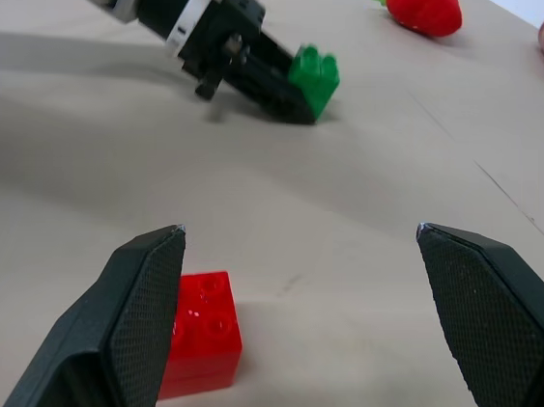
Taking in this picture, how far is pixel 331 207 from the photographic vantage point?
0.223 m

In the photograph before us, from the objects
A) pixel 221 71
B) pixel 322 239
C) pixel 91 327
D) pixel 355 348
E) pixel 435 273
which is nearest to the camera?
pixel 91 327

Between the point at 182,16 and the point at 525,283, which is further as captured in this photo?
the point at 182,16

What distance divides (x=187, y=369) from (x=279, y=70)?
215 mm

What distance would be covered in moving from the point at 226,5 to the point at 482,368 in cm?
22.7

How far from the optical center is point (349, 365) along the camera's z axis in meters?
0.157

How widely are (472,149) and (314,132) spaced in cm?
13.0

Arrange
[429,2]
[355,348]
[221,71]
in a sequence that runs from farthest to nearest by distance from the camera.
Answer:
1. [429,2]
2. [221,71]
3. [355,348]

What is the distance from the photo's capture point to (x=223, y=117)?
0.267 m

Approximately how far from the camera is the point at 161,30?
0.256 meters

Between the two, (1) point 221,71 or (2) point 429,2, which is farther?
(2) point 429,2

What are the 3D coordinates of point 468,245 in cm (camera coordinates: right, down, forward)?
(4.1, 0.9, 8.2)

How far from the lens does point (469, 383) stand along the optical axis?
0.080 m

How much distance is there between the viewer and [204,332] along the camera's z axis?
123 millimetres

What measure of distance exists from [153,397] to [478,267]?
69mm

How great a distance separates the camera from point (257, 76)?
0.252 meters

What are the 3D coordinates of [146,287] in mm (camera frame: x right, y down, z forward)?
(-23, 16, 72)

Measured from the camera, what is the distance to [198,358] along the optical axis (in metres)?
0.122

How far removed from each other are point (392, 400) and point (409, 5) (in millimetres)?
465

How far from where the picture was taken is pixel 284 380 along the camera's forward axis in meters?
0.150

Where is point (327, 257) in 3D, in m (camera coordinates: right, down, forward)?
(0.028, 0.027, 0.197)

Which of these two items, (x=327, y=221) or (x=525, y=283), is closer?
(x=525, y=283)

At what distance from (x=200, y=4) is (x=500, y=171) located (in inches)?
9.42
